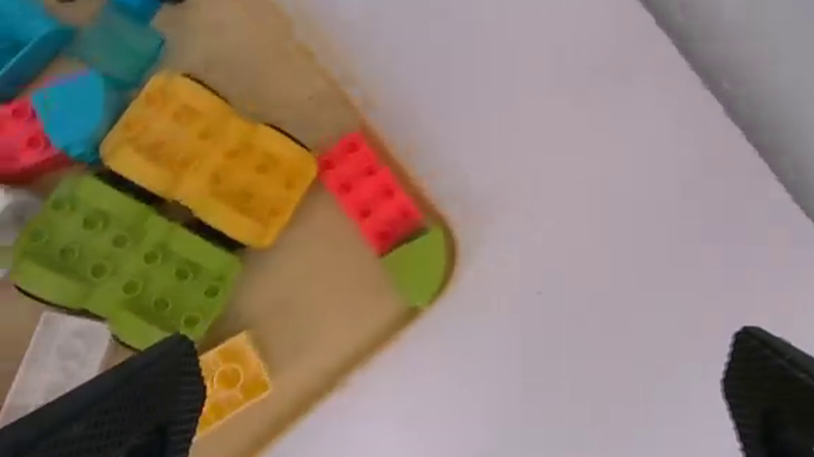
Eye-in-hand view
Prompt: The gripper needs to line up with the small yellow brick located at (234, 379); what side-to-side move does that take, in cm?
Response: My estimate is 11.1 cm to the left.

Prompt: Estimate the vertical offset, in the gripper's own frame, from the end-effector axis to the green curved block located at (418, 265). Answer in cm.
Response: For the arm to point straight at the green curved block located at (418, 265), its up/down shift in the gripper frame is 10.1 cm down.

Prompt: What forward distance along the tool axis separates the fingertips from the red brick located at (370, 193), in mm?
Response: Roughly 196 mm ahead of the tips.

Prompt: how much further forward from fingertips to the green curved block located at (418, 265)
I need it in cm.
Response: Estimated 16.3 cm.

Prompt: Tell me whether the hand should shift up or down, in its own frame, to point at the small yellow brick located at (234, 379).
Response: To aim directly at the small yellow brick located at (234, 379), the end effector must shift, in its own frame, down.

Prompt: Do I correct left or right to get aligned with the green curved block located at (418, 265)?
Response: For the green curved block located at (418, 265), it's left.

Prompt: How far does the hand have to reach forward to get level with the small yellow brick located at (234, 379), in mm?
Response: Something like 121 mm.

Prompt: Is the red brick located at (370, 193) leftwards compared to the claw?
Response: yep

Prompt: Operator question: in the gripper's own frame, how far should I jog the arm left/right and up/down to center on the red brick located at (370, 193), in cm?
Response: The alignment correction needed for the red brick located at (370, 193) in the gripper frame is 5.2 cm to the left and 7.7 cm down.

